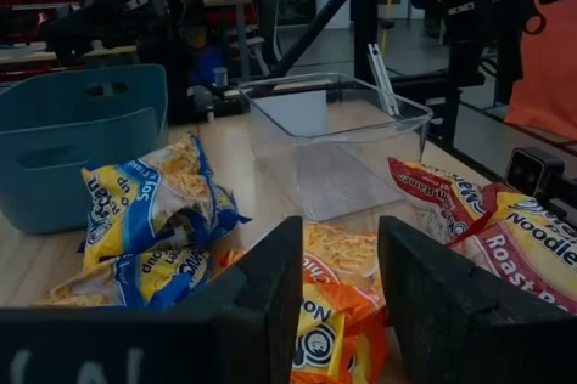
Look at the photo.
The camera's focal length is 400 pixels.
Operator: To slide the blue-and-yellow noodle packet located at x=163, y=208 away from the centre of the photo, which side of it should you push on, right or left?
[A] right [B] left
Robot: [A] right
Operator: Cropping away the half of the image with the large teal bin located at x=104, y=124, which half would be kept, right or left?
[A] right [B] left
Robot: [A] right
